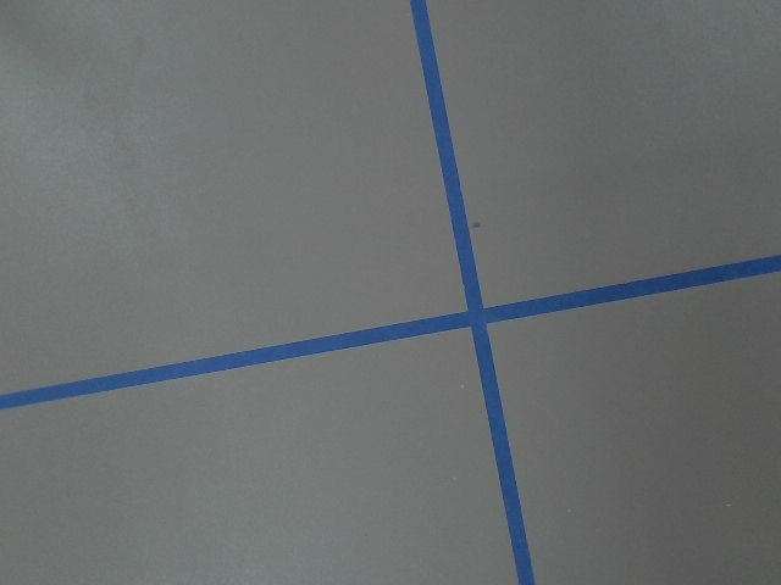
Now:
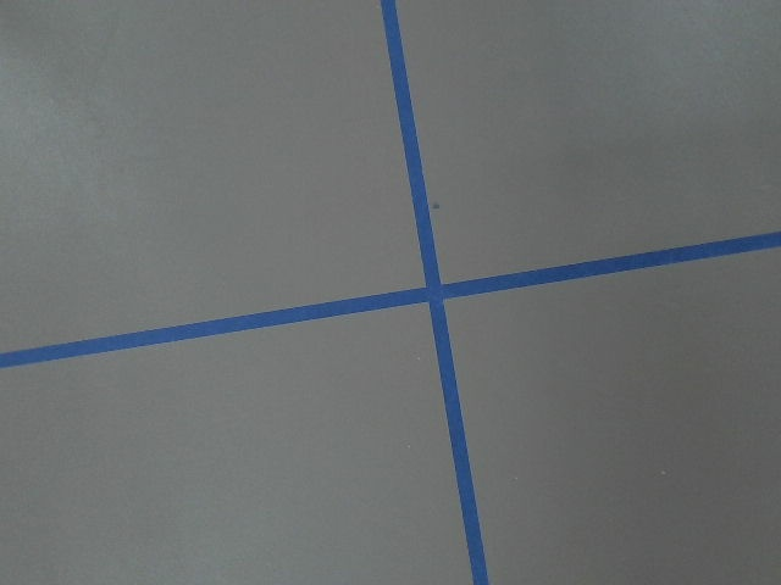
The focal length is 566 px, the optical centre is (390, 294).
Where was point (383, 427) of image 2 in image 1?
[427, 457]
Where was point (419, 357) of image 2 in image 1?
[462, 385]
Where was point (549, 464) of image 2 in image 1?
[604, 496]
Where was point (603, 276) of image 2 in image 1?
[660, 294]
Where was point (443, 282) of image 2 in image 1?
[486, 305]
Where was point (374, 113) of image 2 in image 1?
[407, 129]
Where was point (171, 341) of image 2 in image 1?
[209, 372]
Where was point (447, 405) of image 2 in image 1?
[493, 434]
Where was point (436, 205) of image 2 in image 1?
[476, 224]
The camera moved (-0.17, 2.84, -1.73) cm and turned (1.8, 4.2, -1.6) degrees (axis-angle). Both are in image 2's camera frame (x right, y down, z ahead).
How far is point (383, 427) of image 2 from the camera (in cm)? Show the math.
In image 1: (427, 457)
Lens distortion: small
Without the rotation = (427, 457) rotated by (-1.8, -4.2, 1.6) degrees = (381, 477)
Shift in y = 477 - 427 = 50 px
Pixels from centre = 477 - 294 = 183 px
Depth = (focal length * move down - pixels from centre * move ahead) / shift = (566 * 2.84 - 183 * (-1.73)) / 50 = (1607.44 - (-316.59)) / 50 = 1924.03 / 50 = 38.5 cm
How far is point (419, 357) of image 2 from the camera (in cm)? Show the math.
In image 1: (462, 385)
Lens distortion: small
Without the rotation = (462, 385) rotated by (-1.8, -4.2, 1.6) degrees = (418, 404)
Shift in y = 404 - 357 = 47 px
Pixels from centre = 404 - 294 = 110 px
Depth = (focal length * move down - pixels from centre * move ahead) / shift = (566 * 2.84 - 110 * (-1.73)) / 47 = (1607.44 - (-190.3)) / 47 = 1797.74 / 47 = 38.2 cm
